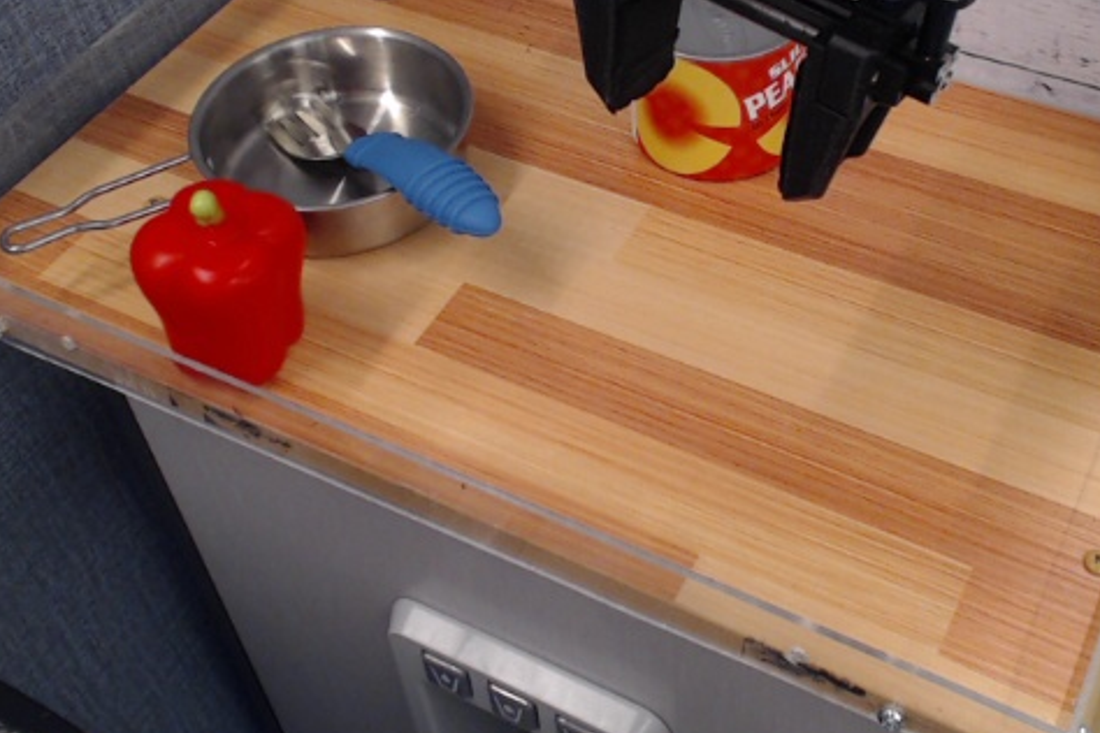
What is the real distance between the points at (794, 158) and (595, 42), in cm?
5.7
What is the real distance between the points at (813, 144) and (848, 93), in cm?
1.9
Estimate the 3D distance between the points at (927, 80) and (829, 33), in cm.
2.3
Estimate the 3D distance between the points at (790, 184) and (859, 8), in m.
0.048
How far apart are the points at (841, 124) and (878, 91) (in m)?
0.011
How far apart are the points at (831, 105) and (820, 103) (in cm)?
0.3
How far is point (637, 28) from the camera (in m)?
0.337
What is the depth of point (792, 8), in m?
0.305
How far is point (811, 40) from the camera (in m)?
0.300
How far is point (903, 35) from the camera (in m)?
0.298
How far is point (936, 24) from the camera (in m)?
0.287
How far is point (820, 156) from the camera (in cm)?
31.2
